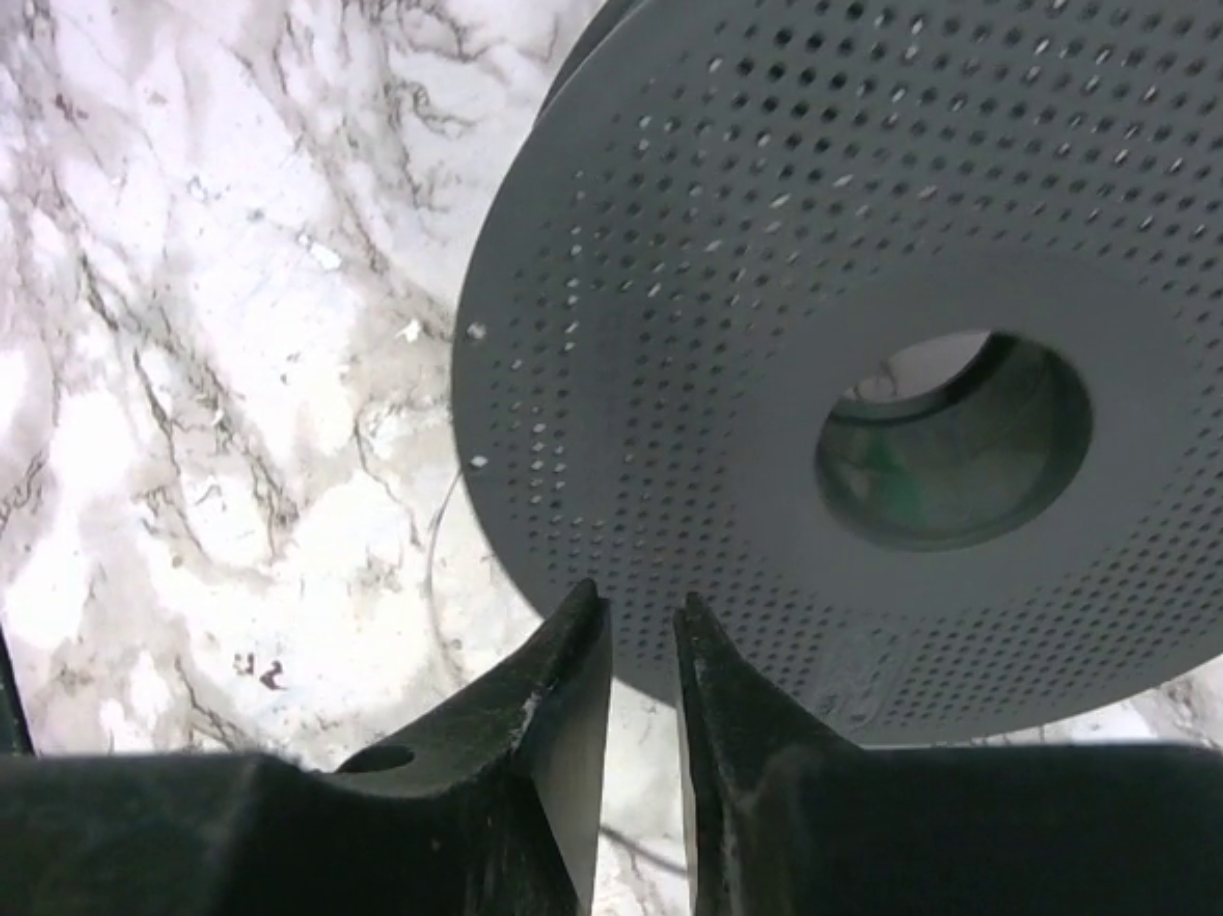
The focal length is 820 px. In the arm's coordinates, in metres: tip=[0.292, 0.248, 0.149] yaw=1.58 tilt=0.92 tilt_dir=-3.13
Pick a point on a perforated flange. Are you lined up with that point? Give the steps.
Perforated flange: pixel (769, 196)
Going straight down, the gripper lands at: (648, 598)
Offset right in the picture ≈ 0.024 m
Offset up in the picture ≈ 0.066 m
Picture right, in the arm's axes = (cos(yaw), sin(yaw)) = (cos(1.58), sin(1.58)) = (-0.009, 1.000)
Picture up, in the arm's axes = (-sin(yaw), cos(yaw)) = (-1.000, -0.009)
Move = offset right · picture right + offset up · picture up = 0.024 · (-0.009, 1.000) + 0.066 · (-1.000, -0.009) = (-0.066, 0.023) m
New position = tip + move = (0.292, 0.248) + (-0.066, 0.023) = (0.226, 0.271) m
Distance to move = √((-0.066)² + 0.023²) = 0.070 m
Lined up (within 0.02 m)? 0.070 ≥ 0.02, so no
